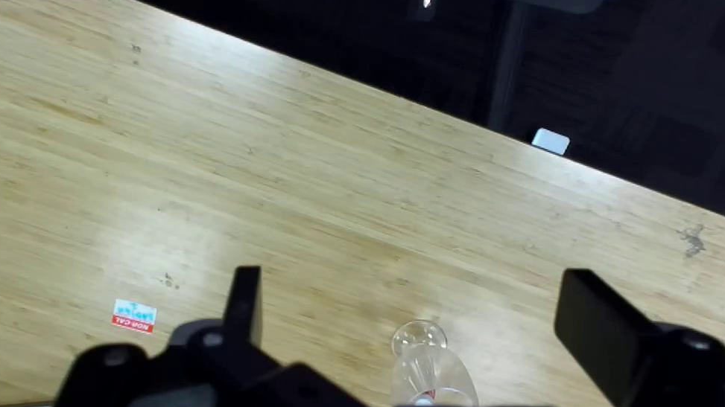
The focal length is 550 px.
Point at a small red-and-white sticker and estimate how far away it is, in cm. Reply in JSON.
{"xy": [133, 316], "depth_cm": 67.2}
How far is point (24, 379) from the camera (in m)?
0.714
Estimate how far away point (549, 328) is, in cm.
64.9
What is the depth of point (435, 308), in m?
0.648
